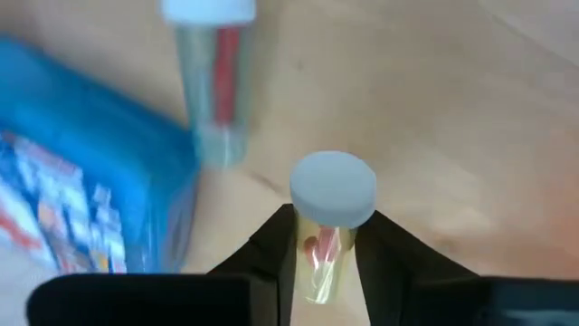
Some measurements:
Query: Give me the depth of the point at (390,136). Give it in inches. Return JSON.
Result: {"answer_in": 5.6}
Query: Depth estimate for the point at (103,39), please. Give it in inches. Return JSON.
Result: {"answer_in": 6.8}
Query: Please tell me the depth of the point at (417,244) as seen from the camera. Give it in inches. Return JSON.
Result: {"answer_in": 2.9}
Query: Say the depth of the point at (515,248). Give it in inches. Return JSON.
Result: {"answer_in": 5.9}
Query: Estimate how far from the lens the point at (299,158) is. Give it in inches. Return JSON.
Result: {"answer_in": 6.5}
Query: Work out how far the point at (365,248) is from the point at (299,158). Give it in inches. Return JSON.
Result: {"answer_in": 3.5}
